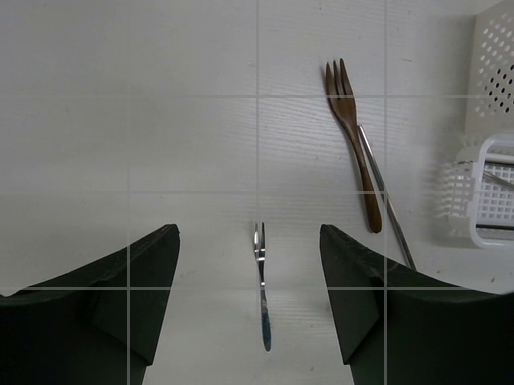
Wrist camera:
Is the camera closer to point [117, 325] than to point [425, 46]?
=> Yes
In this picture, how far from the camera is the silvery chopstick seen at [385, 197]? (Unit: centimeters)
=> 30.4 centimeters
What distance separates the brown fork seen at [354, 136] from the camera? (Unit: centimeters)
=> 29.0 centimeters
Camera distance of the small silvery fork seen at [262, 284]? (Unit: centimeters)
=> 29.0 centimeters
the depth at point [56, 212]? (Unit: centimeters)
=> 25.3 centimeters
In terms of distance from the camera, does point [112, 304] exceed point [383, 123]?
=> No
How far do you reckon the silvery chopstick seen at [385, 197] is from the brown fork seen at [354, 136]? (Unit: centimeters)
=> 6.7 centimeters
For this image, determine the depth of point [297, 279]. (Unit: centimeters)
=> 29.7 centimeters
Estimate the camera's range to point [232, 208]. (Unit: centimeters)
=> 27.9 centimeters
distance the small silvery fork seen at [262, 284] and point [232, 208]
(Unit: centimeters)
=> 7.7 centimeters
